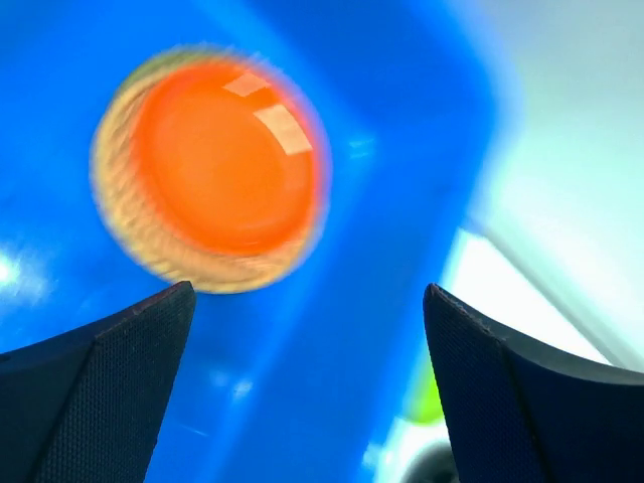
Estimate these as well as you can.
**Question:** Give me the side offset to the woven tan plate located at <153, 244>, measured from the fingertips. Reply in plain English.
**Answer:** Just about 112 mm to the left.

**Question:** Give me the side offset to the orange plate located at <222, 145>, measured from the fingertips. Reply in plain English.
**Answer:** Just about 73 mm to the left.

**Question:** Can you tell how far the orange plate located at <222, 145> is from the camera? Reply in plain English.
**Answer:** Depth: 308 mm.

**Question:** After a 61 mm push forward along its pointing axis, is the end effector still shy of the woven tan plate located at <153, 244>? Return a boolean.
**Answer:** True

